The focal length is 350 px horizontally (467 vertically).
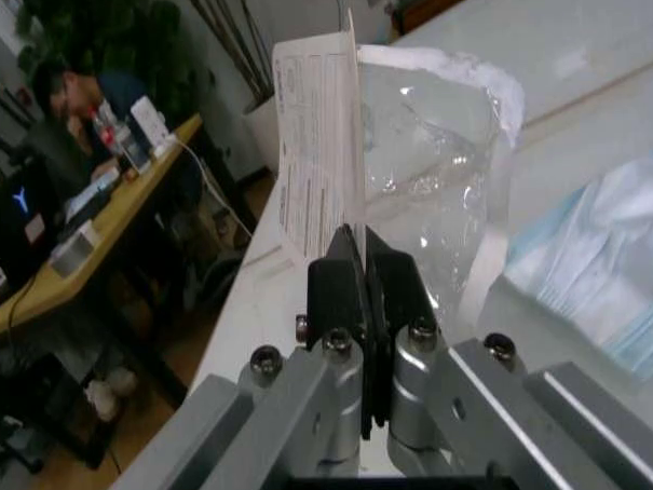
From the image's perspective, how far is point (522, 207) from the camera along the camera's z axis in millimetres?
253

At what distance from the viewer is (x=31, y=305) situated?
99.6cm

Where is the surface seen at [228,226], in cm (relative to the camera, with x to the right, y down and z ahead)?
(-62.5, -9.2, 221.4)

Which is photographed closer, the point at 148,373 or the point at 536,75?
the point at 536,75

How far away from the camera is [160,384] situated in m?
1.083

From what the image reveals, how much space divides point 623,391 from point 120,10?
2518 mm

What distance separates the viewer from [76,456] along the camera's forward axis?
5.204 ft

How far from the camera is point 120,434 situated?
1712mm

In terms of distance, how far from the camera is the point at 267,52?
2329 mm

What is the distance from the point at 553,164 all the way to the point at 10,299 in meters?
1.603

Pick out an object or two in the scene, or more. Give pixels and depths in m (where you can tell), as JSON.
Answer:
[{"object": "pale blue mask", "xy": [595, 262], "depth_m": 0.201}, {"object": "wrapper", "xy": [392, 153]}]

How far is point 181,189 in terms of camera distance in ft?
6.046

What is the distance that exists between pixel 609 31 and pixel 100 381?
1964mm

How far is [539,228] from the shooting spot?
22.8cm

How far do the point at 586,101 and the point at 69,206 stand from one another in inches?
66.43

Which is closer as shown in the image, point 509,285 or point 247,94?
point 509,285

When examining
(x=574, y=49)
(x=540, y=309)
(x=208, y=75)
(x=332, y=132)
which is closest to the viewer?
(x=332, y=132)

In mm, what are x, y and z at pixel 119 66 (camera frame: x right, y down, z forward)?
(-1181, -764, 1942)
